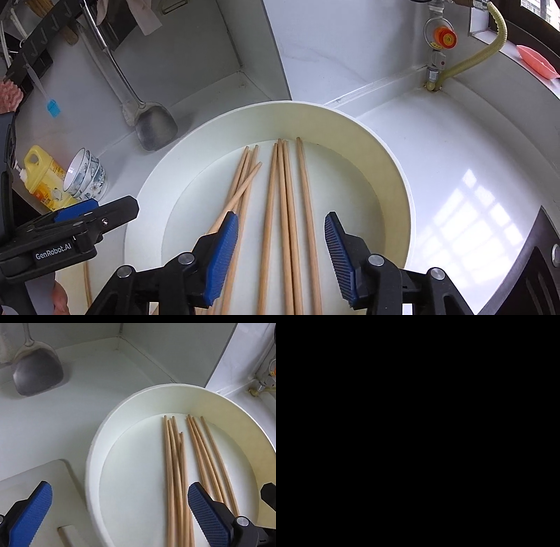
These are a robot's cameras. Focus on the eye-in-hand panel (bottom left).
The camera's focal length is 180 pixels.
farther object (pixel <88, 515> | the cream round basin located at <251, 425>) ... the cream round basin located at <251, 425>
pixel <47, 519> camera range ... 18 cm
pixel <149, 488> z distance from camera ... 22 cm
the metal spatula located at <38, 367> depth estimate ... 26 cm
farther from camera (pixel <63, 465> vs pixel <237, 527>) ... pixel <63, 465>
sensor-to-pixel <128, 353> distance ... 40 cm
